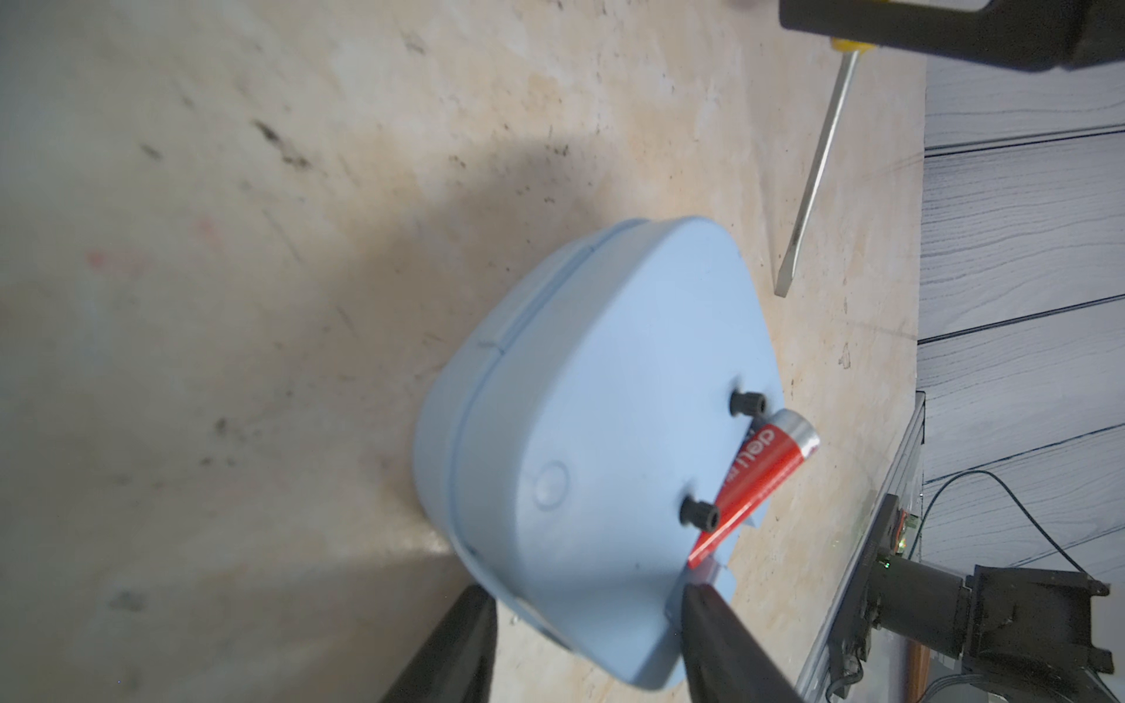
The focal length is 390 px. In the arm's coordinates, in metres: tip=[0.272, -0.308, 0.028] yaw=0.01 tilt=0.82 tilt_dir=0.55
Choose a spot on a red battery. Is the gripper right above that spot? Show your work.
Red battery: pixel (779, 447)
Where the gripper would land: (576, 595)
Offset right in the image ≈ 0.045 m
Offset up in the image ≈ 0.032 m
Image right, in the arm's axes = (cos(yaw), sin(yaw)) = (cos(0.01), sin(0.01)) = (1.000, 0.010)
Image up, in the arm's axes = (-sin(yaw), cos(yaw)) = (-0.010, 1.000)
Move = offset right × image right + offset up × image up = 0.045 × (1.000, 0.010) + 0.032 × (-0.010, 1.000) = (0.045, 0.032) m
New position = tip + move = (0.272, -0.308) + (0.045, 0.032) = (0.317, -0.276) m
Length of the move = √(0.045² + 0.032²) = 0.055 m
Lined up (within 0.02 m)? 0.055 ≥ 0.02, so no
